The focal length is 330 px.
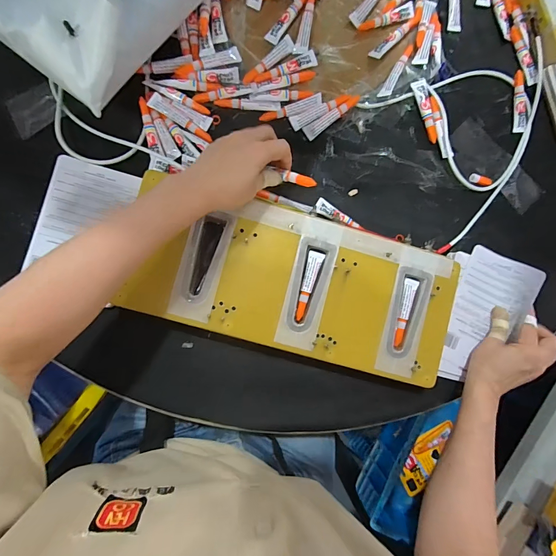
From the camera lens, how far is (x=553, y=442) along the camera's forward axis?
475 mm

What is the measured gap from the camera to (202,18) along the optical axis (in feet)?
1.386

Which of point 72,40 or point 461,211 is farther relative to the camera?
point 461,211

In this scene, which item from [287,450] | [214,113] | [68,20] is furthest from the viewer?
[287,450]

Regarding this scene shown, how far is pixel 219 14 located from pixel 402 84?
0.264m

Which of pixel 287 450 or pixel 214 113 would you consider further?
pixel 287 450

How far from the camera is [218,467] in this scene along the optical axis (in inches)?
11.54

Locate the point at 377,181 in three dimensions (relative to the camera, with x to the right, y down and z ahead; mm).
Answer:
(140, -136, 463)

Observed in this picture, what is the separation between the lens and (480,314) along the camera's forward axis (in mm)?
461

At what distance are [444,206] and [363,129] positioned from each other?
160mm

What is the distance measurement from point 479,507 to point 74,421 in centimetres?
57.2

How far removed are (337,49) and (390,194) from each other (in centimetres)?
21.1

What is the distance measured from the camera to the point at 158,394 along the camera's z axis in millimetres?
412

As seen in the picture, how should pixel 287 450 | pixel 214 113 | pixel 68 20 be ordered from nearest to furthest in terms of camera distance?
pixel 68 20, pixel 214 113, pixel 287 450

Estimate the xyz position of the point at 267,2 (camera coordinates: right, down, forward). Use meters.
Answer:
(-0.014, -0.372, 0.444)

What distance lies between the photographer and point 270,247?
404mm

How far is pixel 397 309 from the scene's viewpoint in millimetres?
418

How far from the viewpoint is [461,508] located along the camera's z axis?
1.171 feet

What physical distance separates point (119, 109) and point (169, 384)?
35.8cm

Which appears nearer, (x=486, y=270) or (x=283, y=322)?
(x=283, y=322)

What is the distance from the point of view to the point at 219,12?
0.432m

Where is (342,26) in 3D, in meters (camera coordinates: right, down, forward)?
(0.090, -0.349, 0.456)

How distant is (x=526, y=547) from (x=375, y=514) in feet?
0.845
